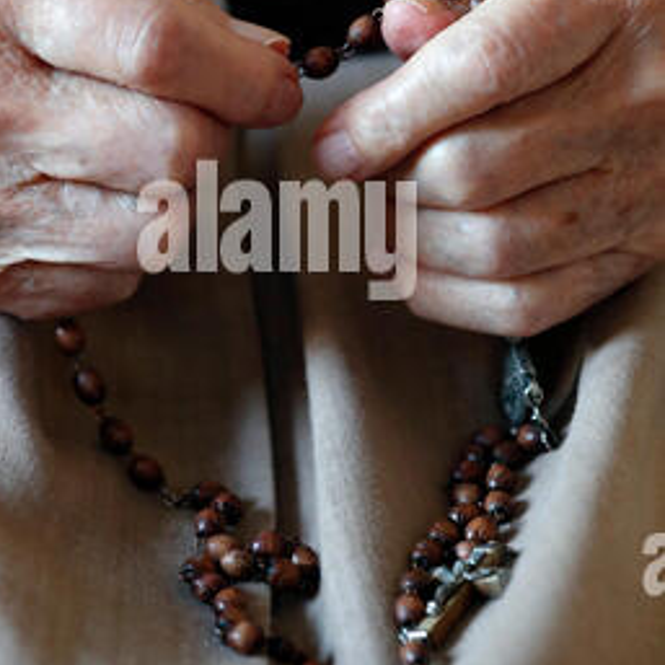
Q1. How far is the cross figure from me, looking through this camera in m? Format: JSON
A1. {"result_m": 0.490}

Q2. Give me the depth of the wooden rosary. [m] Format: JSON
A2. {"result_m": 0.507}

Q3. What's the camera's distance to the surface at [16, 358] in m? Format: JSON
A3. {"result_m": 0.528}

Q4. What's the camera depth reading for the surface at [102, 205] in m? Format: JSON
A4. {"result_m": 0.507}

